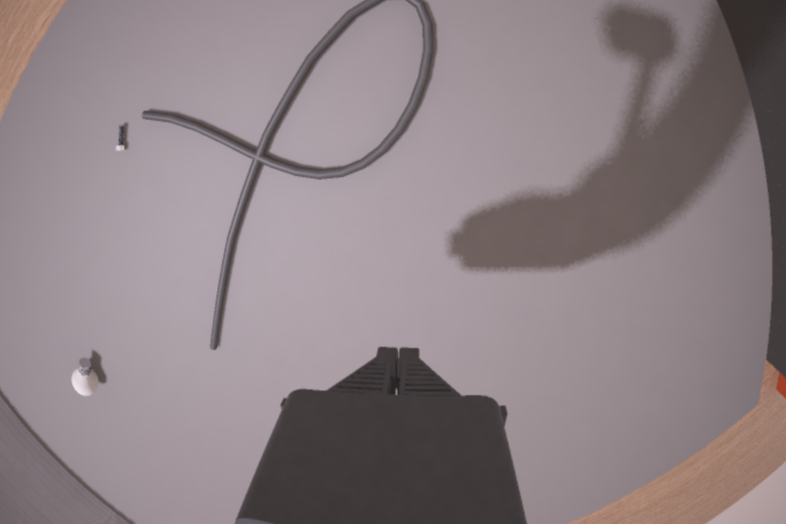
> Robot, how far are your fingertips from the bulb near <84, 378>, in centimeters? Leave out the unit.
41.0
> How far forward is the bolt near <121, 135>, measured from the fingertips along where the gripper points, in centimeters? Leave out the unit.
7.5
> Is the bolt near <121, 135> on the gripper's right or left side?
left
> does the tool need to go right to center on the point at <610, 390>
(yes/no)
Yes.
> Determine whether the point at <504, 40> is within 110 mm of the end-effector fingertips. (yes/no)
No.
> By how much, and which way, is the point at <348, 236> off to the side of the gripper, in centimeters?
left by 4.1
